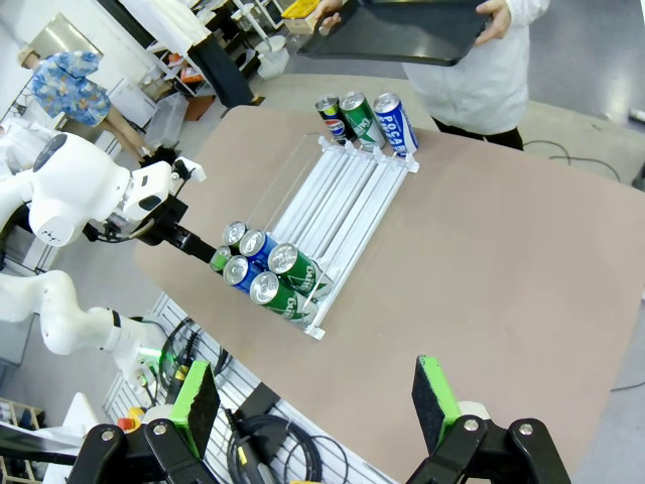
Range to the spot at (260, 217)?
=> Approximately 83.1 centimeters.
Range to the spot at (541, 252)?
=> Approximately 51.1 centimeters.
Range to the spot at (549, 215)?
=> Approximately 52.6 centimeters.
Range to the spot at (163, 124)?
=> Approximately 296.8 centimeters.
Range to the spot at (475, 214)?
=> Approximately 59.2 centimeters.
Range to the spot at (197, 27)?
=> Approximately 202.4 centimeters.
